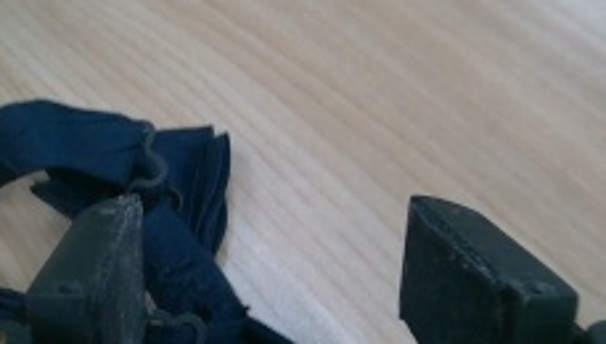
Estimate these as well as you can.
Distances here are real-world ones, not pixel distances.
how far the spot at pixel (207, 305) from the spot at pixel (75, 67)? 112 millimetres
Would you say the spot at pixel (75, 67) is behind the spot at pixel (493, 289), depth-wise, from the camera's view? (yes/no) Yes
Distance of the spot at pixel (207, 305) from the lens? 105 millimetres
